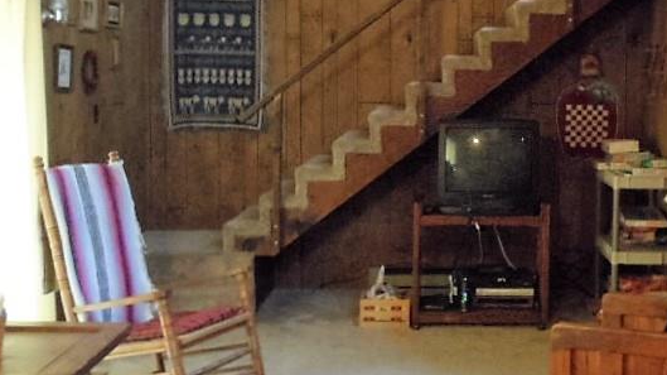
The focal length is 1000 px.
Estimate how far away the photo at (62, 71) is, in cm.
556.7
